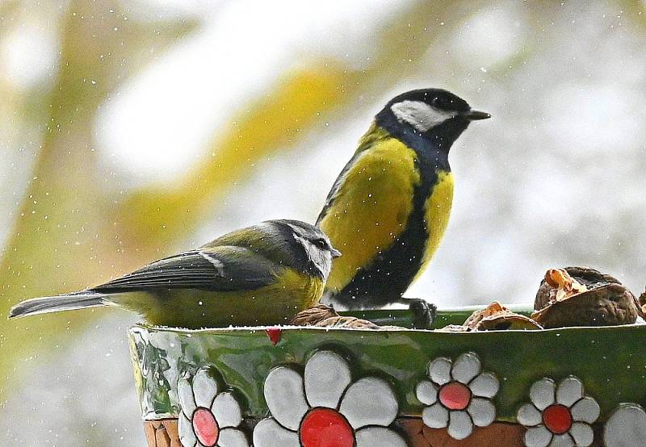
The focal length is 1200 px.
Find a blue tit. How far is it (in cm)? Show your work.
Position in the image: (218, 281)
Edge pixels: (12, 317), (339, 254)
Apparent size = √((339 - 12)² + (317 - 254)²) = 333 px
Real size ≈ 12.5 cm
Distance from the camera = focal length × real size / apparent size = 1200 × 12.5 / 333 = 45.0 cm
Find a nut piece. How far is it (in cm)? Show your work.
Position in the image: (583, 299)
Edge pixels: (536, 296), (638, 304)
Apparent size = √((638 - 536)² + (304 - 296)²) = 102 px
Real size ≈ 3.3 cm
Distance from the camera = focal length × real size / apparent size = 1200 × 3.3 / 102 = 38.8 cm
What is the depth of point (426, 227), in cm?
55.8
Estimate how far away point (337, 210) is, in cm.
55.2
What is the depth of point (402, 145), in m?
0.577
